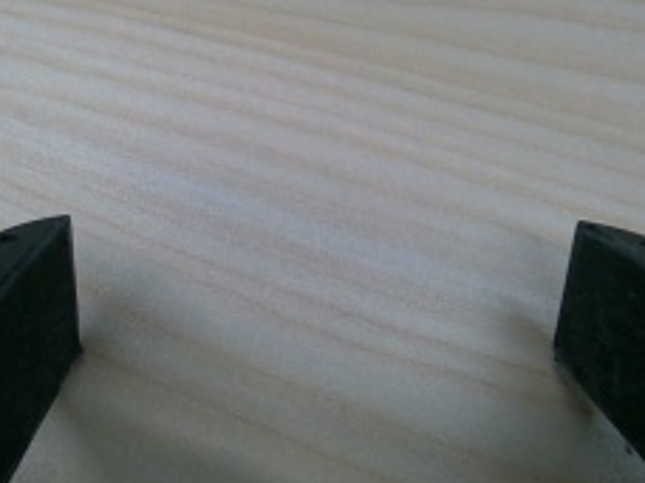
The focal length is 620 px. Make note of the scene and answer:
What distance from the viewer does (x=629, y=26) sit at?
140mm

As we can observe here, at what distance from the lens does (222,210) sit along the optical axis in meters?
0.11

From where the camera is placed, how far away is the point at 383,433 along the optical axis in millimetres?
97

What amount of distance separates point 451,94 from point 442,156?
0.052 feet

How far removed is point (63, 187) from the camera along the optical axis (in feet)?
0.36

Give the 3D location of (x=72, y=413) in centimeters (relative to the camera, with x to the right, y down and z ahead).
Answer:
(-3.9, 2.7, 9.4)

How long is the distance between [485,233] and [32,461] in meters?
0.08

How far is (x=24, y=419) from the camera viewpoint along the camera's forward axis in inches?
2.83

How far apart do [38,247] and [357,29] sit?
0.09m

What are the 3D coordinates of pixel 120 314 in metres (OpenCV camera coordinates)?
(-0.034, 0.012, 0.101)

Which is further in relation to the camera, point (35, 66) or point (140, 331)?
point (35, 66)

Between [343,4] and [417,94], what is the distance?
0.03 meters

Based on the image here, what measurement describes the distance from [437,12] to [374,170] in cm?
4.6

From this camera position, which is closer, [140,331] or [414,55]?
[140,331]

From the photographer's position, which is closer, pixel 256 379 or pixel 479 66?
pixel 256 379

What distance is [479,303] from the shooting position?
0.11m

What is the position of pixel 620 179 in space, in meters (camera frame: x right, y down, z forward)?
(0.056, -0.012, 0.122)

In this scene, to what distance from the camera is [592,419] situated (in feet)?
0.33

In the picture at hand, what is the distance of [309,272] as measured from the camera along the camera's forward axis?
10.8 cm

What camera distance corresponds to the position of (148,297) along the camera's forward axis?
0.338ft

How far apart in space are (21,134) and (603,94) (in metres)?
0.12
